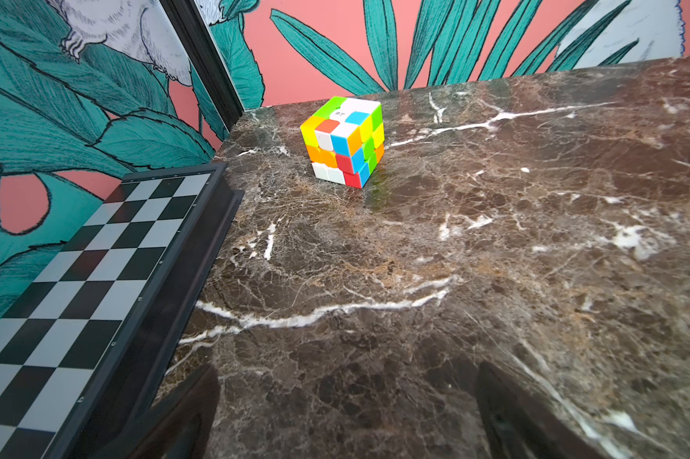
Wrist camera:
measured fingertip distance to the chessboard at 76,264	0.24 m
wrist-cam fingertip alignment to the colourful cube at 342,142	0.00 m left, 0.05 m up
forward distance from the fingertips along the tool axis to the colourful cube at 342,142	0.17 m
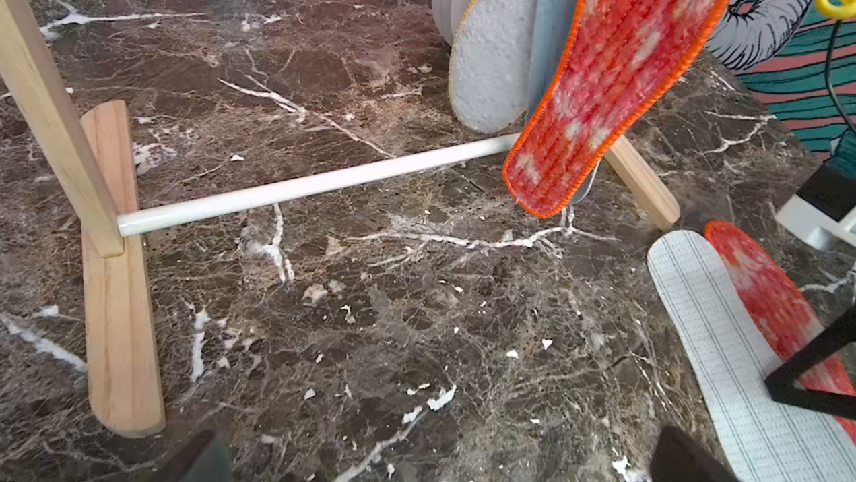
measured fingertip distance to the pale insole at 493,48	0.30 m
wrist-cam fingertip alignment to the red insole at 640,12	0.11 m right, 0.06 m up
forward distance from the fingertips along the tool axis to the red insole at 640,12	0.20 m
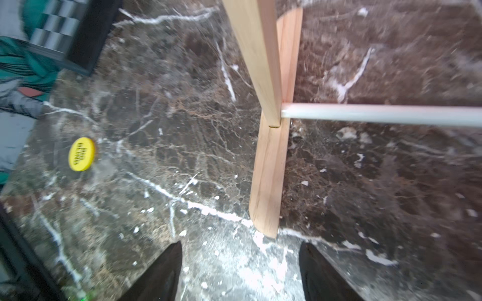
measured fingertip distance to the yellow chip at 80,153	0.30 m
wrist-cam fingertip alignment to the wooden rack at 269,169	0.03 m right, 0.00 m up
forward distance from the fingertips along the tool axis to the wooden rack at 269,169	0.08 m
